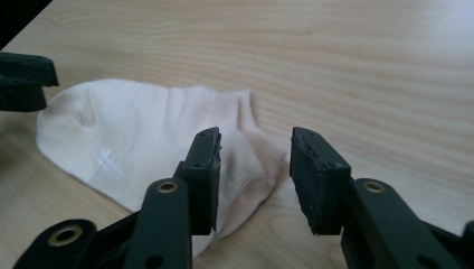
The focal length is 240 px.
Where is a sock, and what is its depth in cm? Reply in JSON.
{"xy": [145, 135], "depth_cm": 16.9}
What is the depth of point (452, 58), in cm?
12.9
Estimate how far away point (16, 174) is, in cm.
21.0
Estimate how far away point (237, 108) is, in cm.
15.7
